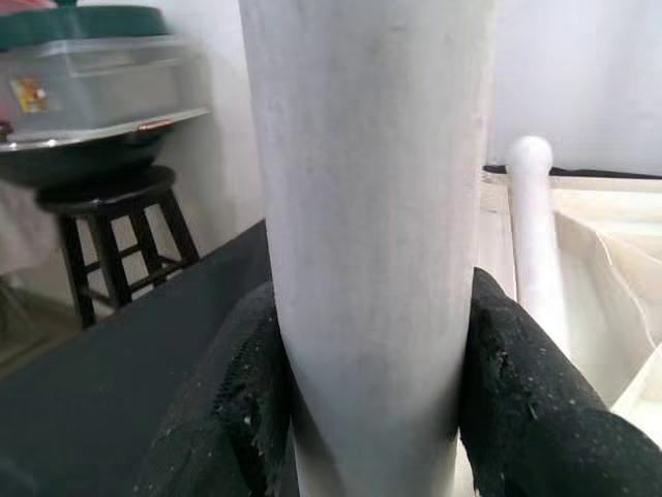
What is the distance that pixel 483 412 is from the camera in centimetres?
6.7

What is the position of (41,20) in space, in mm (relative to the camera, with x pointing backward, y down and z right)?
(-703, -379, -496)

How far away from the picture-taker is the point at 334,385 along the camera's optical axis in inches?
2.57

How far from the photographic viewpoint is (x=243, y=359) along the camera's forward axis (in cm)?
6.5

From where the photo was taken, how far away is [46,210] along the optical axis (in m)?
0.854

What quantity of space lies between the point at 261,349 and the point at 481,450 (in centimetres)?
3.9

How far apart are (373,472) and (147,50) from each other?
2.954 feet

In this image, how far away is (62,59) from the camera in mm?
709

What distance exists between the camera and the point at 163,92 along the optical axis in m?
0.828

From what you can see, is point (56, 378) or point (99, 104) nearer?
point (56, 378)

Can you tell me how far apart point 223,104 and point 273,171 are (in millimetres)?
907

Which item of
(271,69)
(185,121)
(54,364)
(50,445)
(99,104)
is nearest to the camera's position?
(271,69)

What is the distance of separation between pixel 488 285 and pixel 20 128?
1.030 metres

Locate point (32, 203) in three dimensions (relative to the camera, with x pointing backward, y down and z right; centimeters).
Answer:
(-93.9, -9.2, -68.5)

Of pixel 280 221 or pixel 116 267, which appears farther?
pixel 116 267

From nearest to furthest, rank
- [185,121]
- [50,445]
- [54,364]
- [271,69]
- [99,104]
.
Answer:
1. [271,69]
2. [50,445]
3. [54,364]
4. [99,104]
5. [185,121]

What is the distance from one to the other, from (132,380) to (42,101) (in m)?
0.749

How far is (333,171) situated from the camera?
0.055m

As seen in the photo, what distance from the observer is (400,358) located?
0.061 metres

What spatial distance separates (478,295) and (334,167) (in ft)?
0.127

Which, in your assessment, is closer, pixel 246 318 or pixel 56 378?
pixel 246 318

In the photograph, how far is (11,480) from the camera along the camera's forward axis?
0.680ft

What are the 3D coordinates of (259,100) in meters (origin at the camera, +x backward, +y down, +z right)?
(-0.059, -0.020, -0.011)
